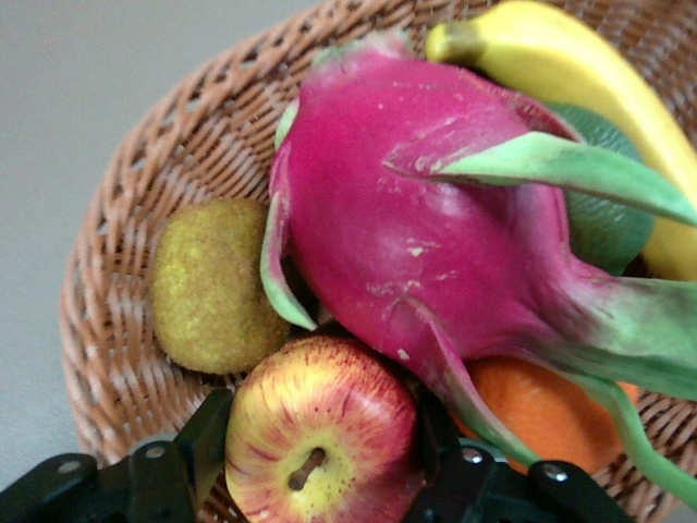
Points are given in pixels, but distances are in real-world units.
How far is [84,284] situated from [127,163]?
46 mm

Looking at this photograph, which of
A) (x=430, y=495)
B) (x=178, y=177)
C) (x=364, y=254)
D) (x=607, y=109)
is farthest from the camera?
(x=607, y=109)

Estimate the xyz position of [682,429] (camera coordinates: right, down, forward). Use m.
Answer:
(0.142, 0.070, 0.180)

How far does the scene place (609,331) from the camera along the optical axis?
122 millimetres

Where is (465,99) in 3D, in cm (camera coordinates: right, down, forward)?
(3.4, -5.0, 12.7)

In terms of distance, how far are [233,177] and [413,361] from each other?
11.5 centimetres

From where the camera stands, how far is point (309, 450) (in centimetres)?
13.8

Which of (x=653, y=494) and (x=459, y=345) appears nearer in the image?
(x=459, y=345)

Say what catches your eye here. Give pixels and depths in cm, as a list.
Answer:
- small orange fruit (534, 409): 14.6 cm
- brown kiwi (212, 283): 14.7 cm
- pink dragon fruit (436, 241): 11.7 cm
- apple (321, 437): 13.5 cm

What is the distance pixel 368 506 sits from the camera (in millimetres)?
136

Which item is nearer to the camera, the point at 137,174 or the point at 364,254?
the point at 364,254

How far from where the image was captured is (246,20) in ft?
0.775

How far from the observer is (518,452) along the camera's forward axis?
0.396 feet

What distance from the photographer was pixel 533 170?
0.103 metres

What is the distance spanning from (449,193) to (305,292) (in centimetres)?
6.8

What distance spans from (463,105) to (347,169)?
3.9 centimetres

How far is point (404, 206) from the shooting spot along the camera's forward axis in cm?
11.7

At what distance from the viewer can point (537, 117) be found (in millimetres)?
150
